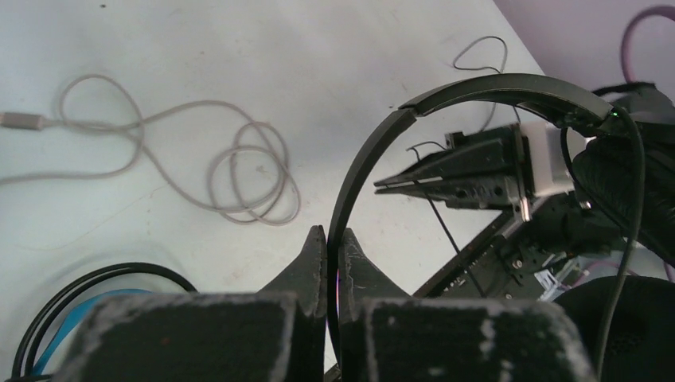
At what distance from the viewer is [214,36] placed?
1.620ft

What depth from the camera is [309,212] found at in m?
0.476

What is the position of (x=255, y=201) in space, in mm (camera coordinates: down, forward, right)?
(13, 456, -113)

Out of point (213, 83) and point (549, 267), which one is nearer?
point (213, 83)

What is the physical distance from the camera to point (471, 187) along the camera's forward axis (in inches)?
11.44

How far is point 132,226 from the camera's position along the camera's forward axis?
40.4 centimetres

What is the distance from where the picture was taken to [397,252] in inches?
19.80

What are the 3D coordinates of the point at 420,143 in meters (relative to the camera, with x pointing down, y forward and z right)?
(-0.079, 0.562, 0.132)

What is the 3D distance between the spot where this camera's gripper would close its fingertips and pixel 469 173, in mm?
185

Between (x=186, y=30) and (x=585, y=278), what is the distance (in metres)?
0.752

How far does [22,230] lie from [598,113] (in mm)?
509

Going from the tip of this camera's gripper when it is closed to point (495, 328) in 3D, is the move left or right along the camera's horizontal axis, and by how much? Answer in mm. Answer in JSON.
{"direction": "right", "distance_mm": 18}

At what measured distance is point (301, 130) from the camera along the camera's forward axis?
501 millimetres

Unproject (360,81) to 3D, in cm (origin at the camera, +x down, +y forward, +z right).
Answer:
(-17.8, 55.3, 3.2)

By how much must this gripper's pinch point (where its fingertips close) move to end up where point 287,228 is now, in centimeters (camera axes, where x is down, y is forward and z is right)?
(3.1, 31.2, -6.8)

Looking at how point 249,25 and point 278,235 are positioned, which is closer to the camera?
point 278,235

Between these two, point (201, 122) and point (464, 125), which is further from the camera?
point (464, 125)

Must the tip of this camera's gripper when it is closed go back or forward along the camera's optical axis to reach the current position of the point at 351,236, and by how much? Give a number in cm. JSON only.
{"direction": "back", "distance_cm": 2.2}

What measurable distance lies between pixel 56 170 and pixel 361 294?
1.517ft

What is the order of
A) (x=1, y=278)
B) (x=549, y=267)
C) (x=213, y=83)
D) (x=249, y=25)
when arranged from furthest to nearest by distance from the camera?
(x=549, y=267), (x=249, y=25), (x=213, y=83), (x=1, y=278)

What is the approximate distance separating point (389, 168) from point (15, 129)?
0.474 m

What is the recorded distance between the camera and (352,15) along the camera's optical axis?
1.899 ft

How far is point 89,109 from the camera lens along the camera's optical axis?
419 millimetres

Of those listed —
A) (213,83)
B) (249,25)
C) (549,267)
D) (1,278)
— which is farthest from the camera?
(549,267)

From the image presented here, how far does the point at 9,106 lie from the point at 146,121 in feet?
0.460

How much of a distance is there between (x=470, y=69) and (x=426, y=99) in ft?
1.955

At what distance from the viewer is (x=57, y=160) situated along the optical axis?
396mm
